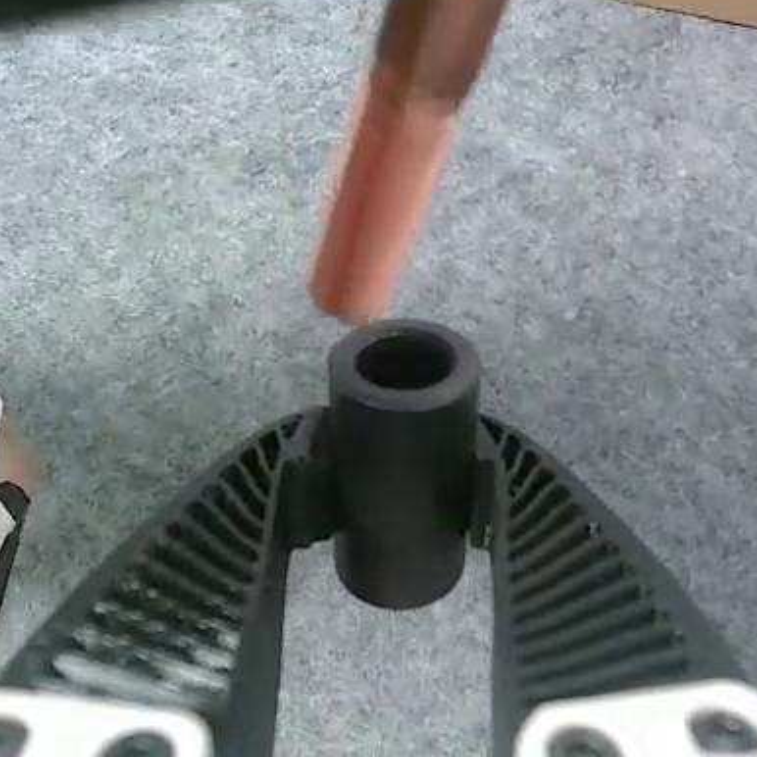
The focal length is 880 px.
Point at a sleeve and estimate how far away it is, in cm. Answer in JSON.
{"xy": [403, 452], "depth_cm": 10.8}
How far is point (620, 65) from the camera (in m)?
0.291
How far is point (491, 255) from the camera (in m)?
0.260
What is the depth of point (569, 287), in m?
0.254
